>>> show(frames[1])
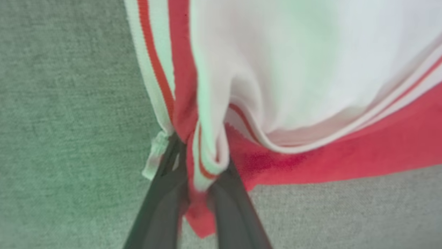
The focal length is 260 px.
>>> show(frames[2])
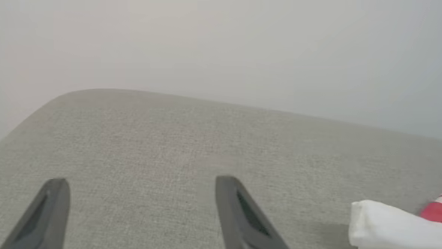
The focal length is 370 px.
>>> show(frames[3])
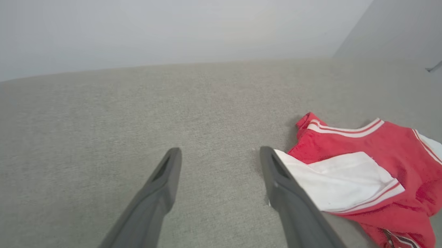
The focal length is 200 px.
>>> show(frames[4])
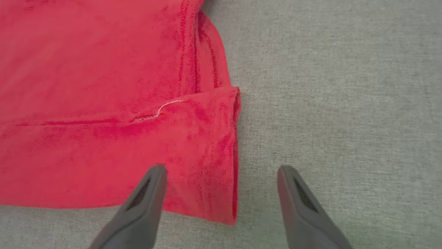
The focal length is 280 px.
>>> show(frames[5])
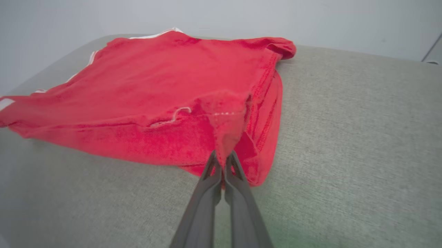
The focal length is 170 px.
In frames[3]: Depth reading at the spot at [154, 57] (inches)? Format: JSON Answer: {"result_in": 19.9}
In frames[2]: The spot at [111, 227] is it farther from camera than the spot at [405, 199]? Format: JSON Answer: {"result": false}
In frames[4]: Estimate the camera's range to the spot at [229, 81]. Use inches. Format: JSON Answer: {"result_in": 8.3}
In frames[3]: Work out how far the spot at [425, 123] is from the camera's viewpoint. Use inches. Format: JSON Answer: {"result_in": 15.3}
